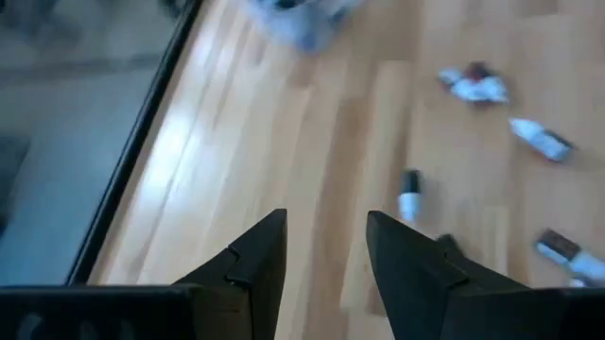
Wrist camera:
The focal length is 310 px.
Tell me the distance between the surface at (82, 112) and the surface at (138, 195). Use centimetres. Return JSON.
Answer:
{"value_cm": 219}
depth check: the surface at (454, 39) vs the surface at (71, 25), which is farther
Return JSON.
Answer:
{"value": "surface at (71, 25)"}
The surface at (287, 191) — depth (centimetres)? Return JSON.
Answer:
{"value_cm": 36}
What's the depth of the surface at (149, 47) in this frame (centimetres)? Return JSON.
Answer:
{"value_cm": 215}
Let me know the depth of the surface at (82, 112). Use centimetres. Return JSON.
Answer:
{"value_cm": 214}
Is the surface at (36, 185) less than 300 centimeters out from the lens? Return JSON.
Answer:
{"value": true}
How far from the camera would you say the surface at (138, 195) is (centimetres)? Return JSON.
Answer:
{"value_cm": 45}
